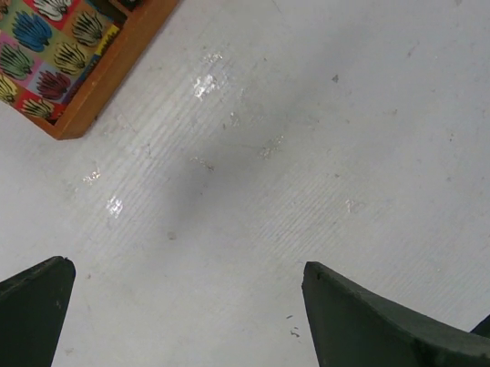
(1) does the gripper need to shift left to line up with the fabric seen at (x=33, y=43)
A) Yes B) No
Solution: A
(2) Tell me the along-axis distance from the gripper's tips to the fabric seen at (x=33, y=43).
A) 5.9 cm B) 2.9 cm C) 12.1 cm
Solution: C
